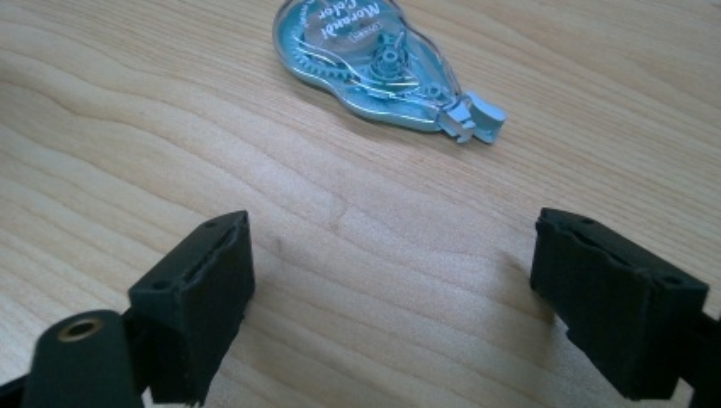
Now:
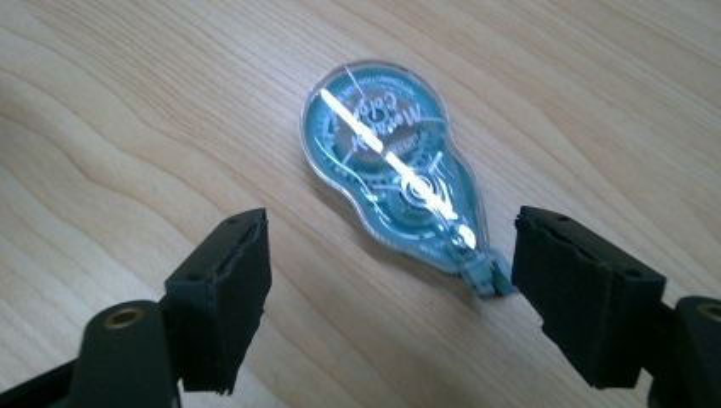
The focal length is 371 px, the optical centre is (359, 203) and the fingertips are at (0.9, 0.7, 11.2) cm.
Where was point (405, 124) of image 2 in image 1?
[366, 16]
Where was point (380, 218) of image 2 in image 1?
[358, 91]
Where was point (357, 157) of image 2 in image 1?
[329, 44]
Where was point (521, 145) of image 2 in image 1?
[473, 38]
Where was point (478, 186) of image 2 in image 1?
[441, 53]
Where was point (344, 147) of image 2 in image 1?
[315, 39]
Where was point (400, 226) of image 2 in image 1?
[378, 96]
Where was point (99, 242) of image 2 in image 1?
[88, 160]
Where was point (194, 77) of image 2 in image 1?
[171, 30]
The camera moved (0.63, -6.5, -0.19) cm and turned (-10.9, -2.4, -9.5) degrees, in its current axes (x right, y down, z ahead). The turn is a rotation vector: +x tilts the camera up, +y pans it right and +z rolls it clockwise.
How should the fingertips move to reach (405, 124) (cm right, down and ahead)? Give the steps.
In image 1: (366, 16)
Lens distortion: small
Without the rotation = (366, 16) rotated by (10.9, 2.4, 9.5) degrees = (425, -78)
Shift in y = -78 − 124 = -202 px
Pixels from centre = -78 − 203 = -281 px
Depth = (focal length × move down − pixels from centre × move ahead) ÷ shift = (371 × (-6.5) − (-281) × (-0.19)) ÷ (-202) = (-2411.5 − 53.39) ÷ (-202) = -2464.89 ÷ (-202) = 12.2 cm
Right of the camera = (x − centre x) × depth ÷ focal length = (405 − 359) × 12.2 ÷ 371 = 1.5 cm
Down from the camera = (y − centre y) × depth ÷ focal length = (124 − 203) × 12.2 ÷ 371 = -2.6 cm
Offset = (right, down, depth) − fingertips = (1.5, -2.6, 12.2) − (0.9, 0.7, 11.2) = (0.6, -3.3, 1.0) cm
Would closing now pinch that exact spot? no
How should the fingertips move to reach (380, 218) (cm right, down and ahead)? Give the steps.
In image 1: (358, 91)
Lens distortion: small
Without the rotation = (358, 91) rotated by (10.9, 2.4, 9.5) degrees = (400, 11)
Shift in y = 11 − 218 = -207 px
Pixels from centre = 11 − 203 = -192 px
Depth = (focal length × move down − pixels from centre × move ahead) ÷ shift = (371 × (-6.5) − (-192) × (-0.19)) ÷ (-207) = (-2411.5 − 36.48) ÷ (-207) = -2447.98 ÷ (-207) = 11.8 cm
Right of the camera = (x − centre x) × depth ÷ focal length = (380 − 359) × 11.8 ÷ 371 = 0.7 cm
Down from the camera = (y − centre y) × depth ÷ focal length = (218 − 203) × 11.8 ÷ 371 = 0.5 cm
Offset = (right, down, depth) − fingertips = (0.7, 0.5, 11.8) − (0.9, 0.7, 11.2) = (-0.2, -0.2, 0.6) cm
Would closing now pinch that exact spot? maybe
